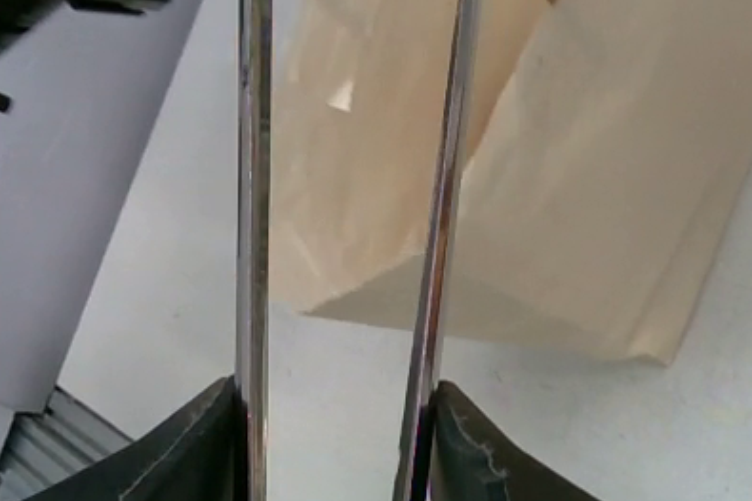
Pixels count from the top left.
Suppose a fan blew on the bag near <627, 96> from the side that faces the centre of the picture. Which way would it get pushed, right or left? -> right
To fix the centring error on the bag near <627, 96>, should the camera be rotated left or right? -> right
